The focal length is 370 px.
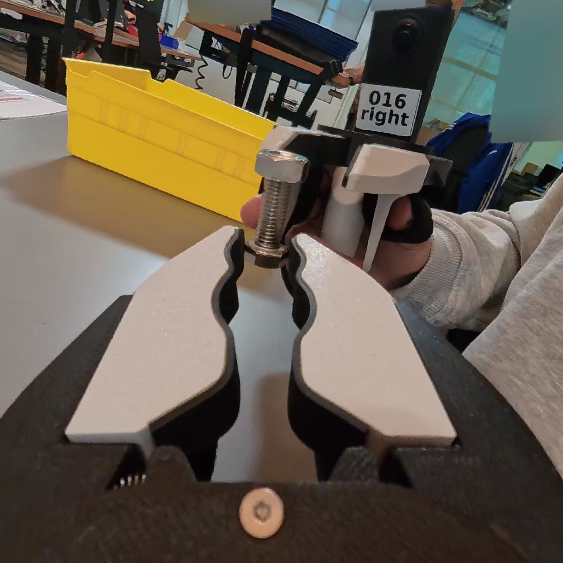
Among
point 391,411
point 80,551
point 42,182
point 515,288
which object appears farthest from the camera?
point 42,182

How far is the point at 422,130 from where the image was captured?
14.430 feet

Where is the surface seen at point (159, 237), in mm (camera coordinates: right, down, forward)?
(-117, -44, 347)

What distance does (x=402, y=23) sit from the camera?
0.211 meters

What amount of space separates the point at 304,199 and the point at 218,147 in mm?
232

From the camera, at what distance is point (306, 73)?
62.16 inches

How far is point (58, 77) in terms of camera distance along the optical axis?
114.37 inches

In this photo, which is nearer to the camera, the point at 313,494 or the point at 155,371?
the point at 313,494

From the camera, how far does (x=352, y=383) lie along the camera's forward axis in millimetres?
74

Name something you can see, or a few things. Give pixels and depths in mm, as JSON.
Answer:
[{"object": "nut", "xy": [269, 251], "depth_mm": 126}, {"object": "steel bolt", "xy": [273, 211], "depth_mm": 122}, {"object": "yellow bin", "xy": [161, 134], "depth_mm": 397}]

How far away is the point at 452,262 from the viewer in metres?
0.330

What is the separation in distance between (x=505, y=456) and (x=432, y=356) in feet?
0.070

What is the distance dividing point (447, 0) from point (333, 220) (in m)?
0.135

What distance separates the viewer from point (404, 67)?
22.5 cm

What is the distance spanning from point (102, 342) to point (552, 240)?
31.7 centimetres

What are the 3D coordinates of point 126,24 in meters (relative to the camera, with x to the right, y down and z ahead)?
(-1.541, -2.558, 3.466)

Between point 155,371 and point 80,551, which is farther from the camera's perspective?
point 155,371

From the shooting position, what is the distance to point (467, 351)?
0.955 ft
